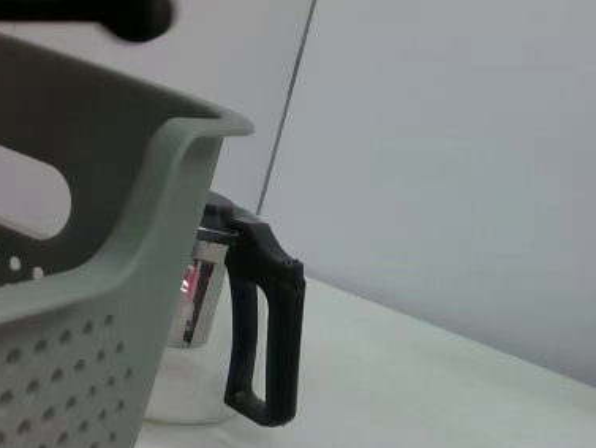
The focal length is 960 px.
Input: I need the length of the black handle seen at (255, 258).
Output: Along its longest axis, the black handle seen at (255, 258) measures 10.7 centimeters.
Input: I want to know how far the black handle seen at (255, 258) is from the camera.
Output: From the lens, the black handle seen at (255, 258) is about 49.9 centimeters away.
